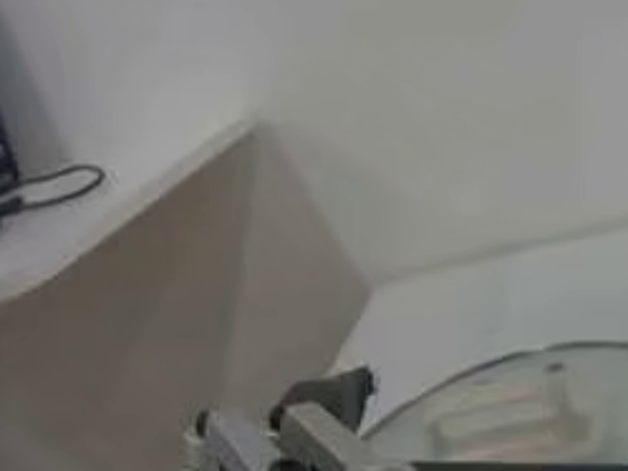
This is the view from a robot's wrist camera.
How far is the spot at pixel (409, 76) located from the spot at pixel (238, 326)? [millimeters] around 349 millimetres
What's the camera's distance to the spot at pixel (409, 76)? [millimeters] around 783 millimetres
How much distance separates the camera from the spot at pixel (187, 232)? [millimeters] around 934 millimetres
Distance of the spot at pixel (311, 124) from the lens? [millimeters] around 837 millimetres
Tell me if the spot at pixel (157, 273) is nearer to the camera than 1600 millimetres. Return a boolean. true
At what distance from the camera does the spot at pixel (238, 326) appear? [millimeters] around 960 millimetres
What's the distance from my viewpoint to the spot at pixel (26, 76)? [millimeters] around 928 millimetres
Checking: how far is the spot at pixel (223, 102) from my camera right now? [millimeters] around 860 millimetres
